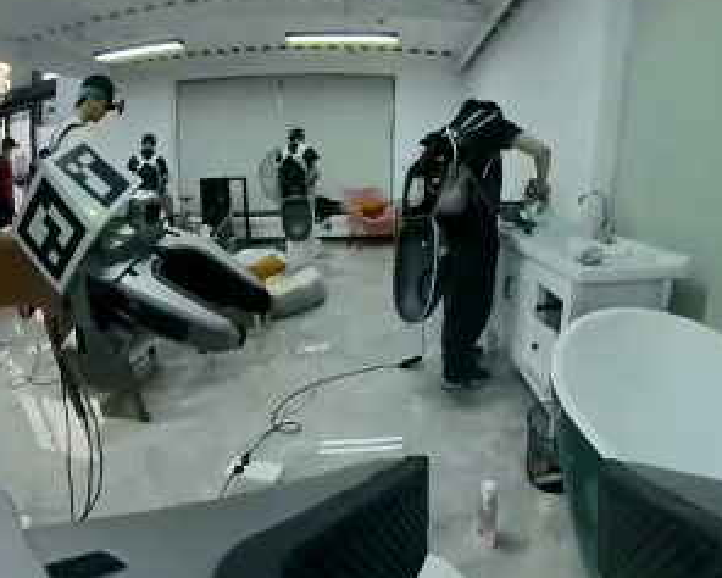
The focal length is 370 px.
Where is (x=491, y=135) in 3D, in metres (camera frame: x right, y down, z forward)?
(0.536, -0.691, 1.493)

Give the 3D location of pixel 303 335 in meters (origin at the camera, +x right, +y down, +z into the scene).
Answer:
(-0.404, 0.321, 2.725)

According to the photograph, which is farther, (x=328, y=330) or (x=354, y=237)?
(x=354, y=237)

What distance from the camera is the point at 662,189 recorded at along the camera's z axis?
1.247m

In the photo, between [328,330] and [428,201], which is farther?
[328,330]

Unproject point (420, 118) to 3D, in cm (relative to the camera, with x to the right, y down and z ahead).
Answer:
(72.6, -244.3, 503.2)

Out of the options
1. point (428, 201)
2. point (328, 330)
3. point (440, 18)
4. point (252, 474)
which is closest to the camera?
point (252, 474)

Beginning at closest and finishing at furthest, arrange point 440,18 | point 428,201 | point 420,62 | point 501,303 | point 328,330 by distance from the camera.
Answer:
1. point 428,201
2. point 501,303
3. point 328,330
4. point 440,18
5. point 420,62

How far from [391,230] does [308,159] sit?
75.61 inches

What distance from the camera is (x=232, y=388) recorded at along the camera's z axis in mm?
2100

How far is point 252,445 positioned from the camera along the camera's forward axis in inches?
64.33

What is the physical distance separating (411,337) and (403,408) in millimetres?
823

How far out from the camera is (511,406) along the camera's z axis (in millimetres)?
1652

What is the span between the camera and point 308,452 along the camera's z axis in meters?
1.558

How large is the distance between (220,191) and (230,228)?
269.4cm

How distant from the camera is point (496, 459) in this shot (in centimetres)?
132.9

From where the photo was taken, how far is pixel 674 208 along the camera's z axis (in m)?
1.175

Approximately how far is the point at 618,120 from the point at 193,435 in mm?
2653

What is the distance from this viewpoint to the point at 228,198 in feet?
17.728

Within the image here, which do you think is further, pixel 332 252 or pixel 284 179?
pixel 332 252

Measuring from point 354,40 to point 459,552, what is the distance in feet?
14.763

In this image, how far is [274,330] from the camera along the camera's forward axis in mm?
2854

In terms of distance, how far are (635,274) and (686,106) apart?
849 millimetres
